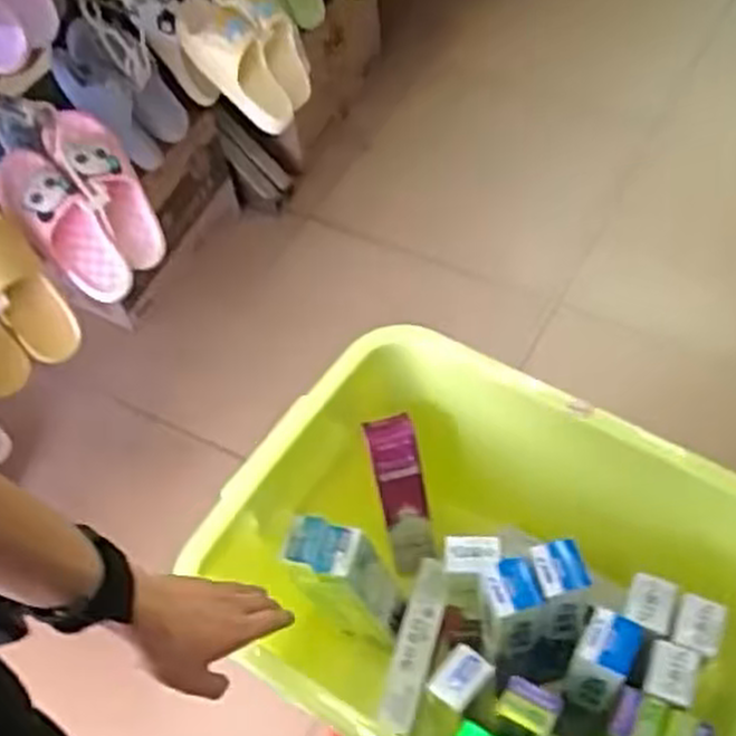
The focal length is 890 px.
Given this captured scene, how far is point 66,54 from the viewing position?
142.3 centimetres

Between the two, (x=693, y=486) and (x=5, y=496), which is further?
(x=693, y=486)

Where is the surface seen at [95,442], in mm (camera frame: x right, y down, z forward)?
(-520, 153, 1708)

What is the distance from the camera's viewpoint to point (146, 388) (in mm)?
1762

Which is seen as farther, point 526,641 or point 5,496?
point 526,641

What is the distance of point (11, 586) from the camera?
0.470 metres

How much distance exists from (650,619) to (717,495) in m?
0.127

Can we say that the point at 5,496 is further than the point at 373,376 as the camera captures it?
No

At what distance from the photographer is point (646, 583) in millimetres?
782

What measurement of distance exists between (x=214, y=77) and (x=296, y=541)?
94.3 centimetres

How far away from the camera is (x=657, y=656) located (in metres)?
0.743

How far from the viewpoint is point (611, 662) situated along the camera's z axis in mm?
718

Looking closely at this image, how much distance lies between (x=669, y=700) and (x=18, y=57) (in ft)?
3.320

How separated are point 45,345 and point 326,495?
553 mm

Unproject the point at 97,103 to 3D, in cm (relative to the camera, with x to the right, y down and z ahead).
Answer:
(-42.5, -40.4, 148.9)

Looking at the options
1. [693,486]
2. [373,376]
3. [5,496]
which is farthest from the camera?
[373,376]

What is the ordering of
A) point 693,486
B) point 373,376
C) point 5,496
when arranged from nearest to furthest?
point 5,496, point 693,486, point 373,376

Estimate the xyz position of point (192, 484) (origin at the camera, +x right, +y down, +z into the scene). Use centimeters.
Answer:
(-33.6, 23.2, 169.7)

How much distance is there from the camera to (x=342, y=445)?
3.100ft

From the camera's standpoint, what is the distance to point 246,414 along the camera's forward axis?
5.676ft

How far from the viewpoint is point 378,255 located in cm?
194.9

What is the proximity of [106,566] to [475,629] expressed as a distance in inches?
18.67

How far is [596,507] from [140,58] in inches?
43.32
